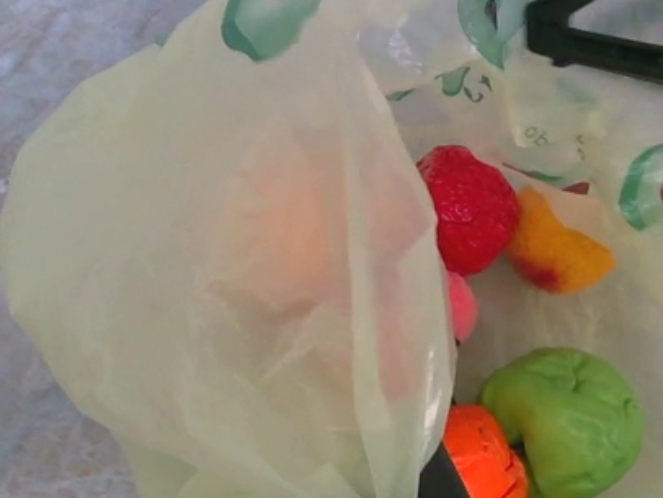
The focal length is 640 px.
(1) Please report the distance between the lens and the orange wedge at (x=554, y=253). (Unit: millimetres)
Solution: 309 mm
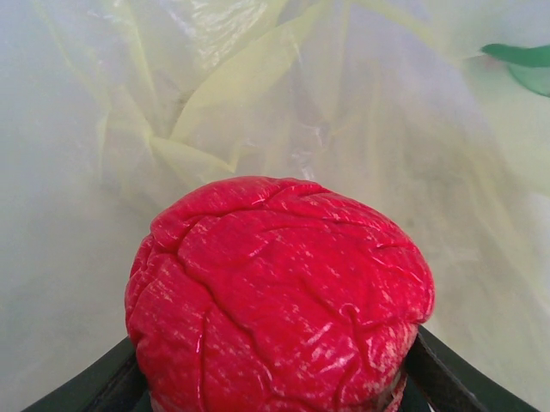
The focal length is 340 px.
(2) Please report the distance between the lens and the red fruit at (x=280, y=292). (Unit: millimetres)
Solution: 65 mm
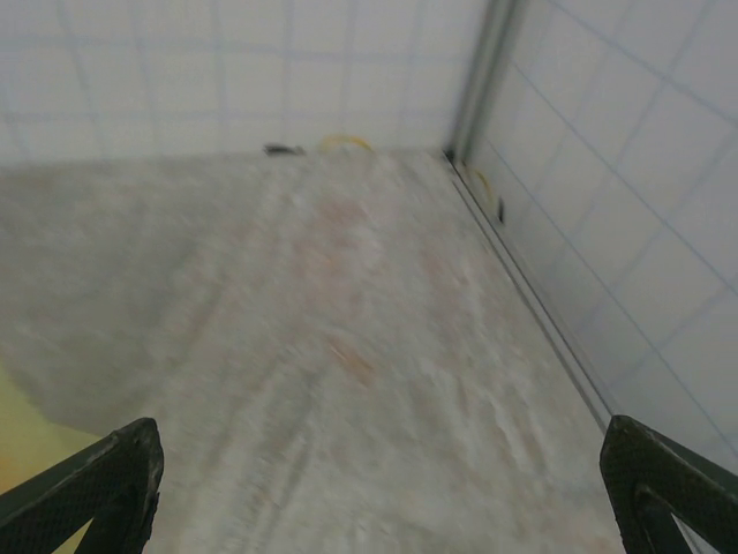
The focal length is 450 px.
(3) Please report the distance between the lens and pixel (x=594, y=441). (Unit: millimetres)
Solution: 345 mm
